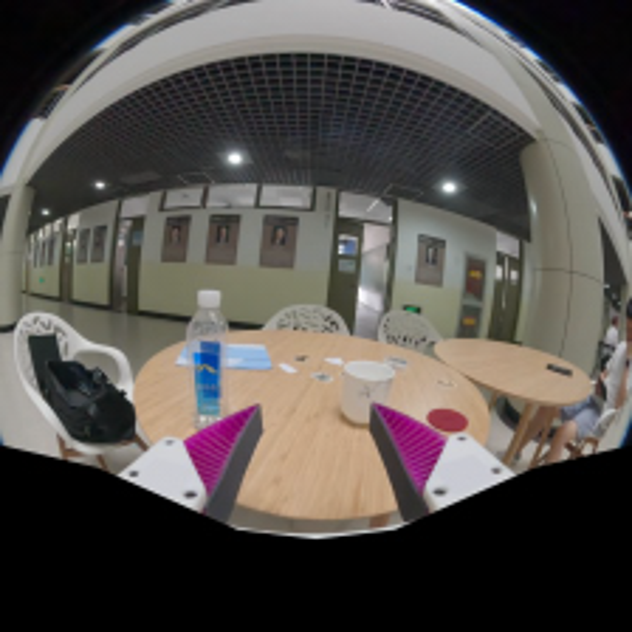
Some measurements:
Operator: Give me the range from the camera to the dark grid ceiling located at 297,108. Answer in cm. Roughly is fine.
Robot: The camera is 163 centimeters from the dark grid ceiling located at 297,108.
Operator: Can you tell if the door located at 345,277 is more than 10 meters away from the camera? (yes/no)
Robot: No.
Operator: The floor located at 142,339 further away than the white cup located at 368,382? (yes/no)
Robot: Yes.
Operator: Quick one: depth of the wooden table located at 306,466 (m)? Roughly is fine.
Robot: About 0.29 meters.
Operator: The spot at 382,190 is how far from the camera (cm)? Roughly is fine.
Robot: That's 375 centimeters.
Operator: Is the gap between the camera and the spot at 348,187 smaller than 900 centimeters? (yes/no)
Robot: Yes.
